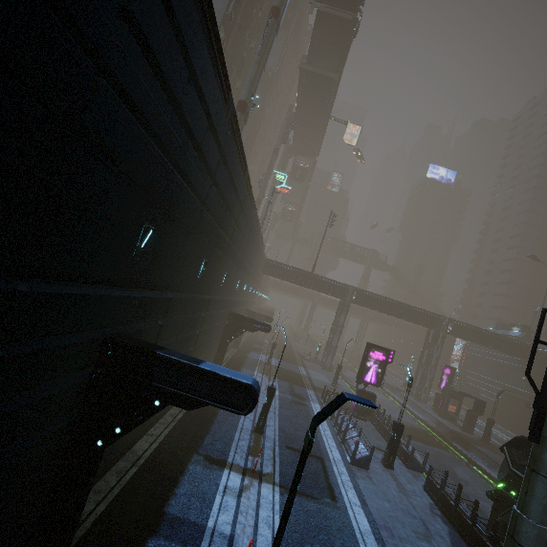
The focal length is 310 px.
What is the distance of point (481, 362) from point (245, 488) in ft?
178

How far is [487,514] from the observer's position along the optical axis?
56.9 feet

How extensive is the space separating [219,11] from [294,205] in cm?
5190

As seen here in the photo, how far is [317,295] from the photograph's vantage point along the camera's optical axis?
3038 inches

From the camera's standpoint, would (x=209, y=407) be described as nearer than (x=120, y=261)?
No

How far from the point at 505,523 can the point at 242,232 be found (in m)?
18.7

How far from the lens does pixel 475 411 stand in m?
31.0

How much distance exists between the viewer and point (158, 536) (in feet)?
25.8

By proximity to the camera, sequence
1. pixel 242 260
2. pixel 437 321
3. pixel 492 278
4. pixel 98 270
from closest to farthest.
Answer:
pixel 98 270, pixel 242 260, pixel 437 321, pixel 492 278

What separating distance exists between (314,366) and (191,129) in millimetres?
38622

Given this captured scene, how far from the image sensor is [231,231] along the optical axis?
52.6ft

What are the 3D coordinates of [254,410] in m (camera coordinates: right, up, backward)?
(-1.17, -8.59, -18.86)

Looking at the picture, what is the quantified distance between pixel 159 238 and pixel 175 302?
10.1 feet

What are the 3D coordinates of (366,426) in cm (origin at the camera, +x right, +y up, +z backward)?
(704, -1163, -2270)

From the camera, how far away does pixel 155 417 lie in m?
13.7

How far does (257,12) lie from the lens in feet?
126

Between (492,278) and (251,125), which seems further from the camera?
(492,278)

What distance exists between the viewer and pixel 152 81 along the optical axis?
18.5ft

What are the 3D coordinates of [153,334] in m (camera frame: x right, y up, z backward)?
(-3.77, -1.92, -9.60)

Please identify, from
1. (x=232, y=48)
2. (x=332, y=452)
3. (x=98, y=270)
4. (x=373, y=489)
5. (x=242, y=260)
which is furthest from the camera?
(x=232, y=48)

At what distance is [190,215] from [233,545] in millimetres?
9538

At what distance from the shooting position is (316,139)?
58181mm

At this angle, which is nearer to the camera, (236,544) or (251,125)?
(236,544)
